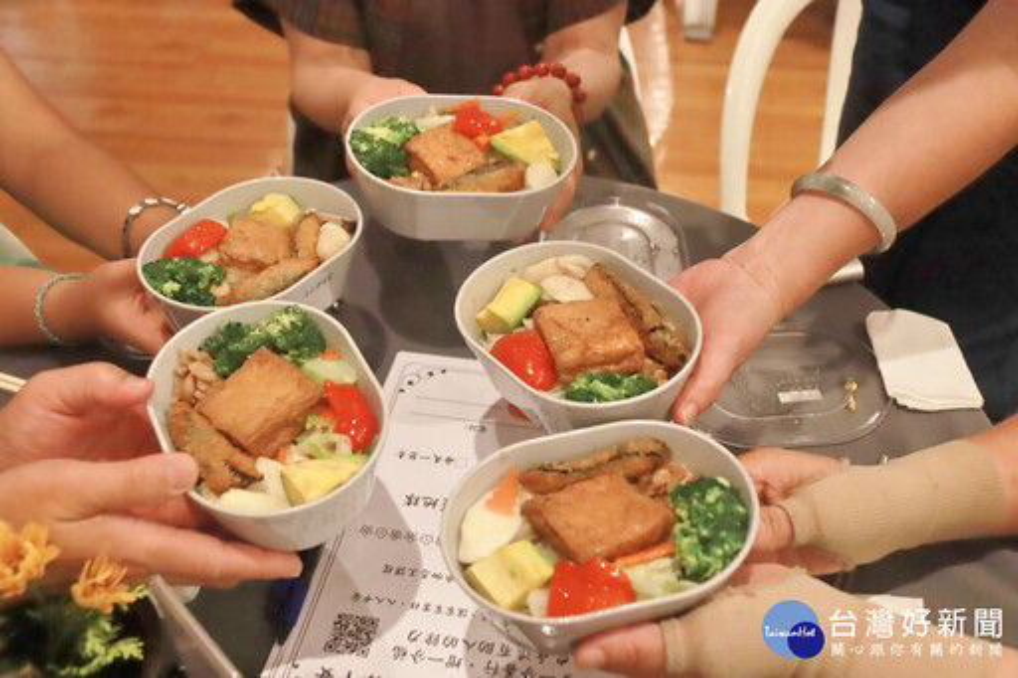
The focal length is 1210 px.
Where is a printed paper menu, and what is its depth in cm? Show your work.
Position in the image: (402, 551)
Edge pixels: (382, 675), (454, 360)
Span in the image = √((454 - 382)² + (675 - 360)²) = 323 px
Actual span ≈ 19.5 cm
Distance = focal length · actual span / span in the image = 1210 · 19.5 / 323 = 73.0 cm
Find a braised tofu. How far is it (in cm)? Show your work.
Position in the image: (599, 519)
Edge pixels: (523, 513), (673, 521)
Span in the image = √((673 - 523)² + (521 - 513)²) = 150 px
Actual span ≈ 7.9 cm
Distance = focal length · actual span / span in the image = 1210 · 7.9 / 150 = 63.7 cm
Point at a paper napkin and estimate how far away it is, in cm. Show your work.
Position in the image: (921, 362)
Edge pixels: (871, 313), (967, 406)
Span in the image = √((967 - 871)² + (406 - 313)²) = 134 px
Actual span ≈ 9.0 cm
Distance = focal length · actual span / span in the image = 1210 · 9.0 / 134 = 81.3 cm
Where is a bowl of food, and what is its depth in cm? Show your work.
Position in the image: (599, 529)
Edge pixels: (444, 557), (754, 498)
Span in the image = √((754 - 444)² + (557 - 498)²) = 316 px
Actual span ≈ 16.8 cm
Distance = focal length · actual span / span in the image = 1210 · 16.8 / 316 = 64.3 cm
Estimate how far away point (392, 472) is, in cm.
78.4
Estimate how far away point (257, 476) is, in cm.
67.2
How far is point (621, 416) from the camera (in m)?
0.695
